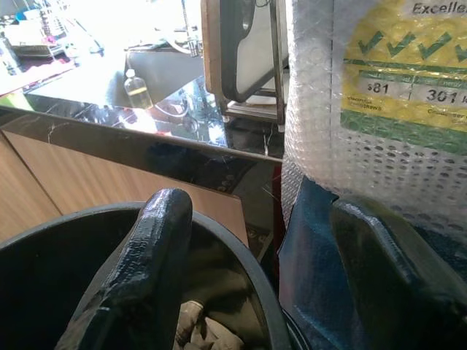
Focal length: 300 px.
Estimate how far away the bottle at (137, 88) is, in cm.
92.9
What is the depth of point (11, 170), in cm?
105.1
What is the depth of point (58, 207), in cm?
107.9
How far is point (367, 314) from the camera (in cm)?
7.9
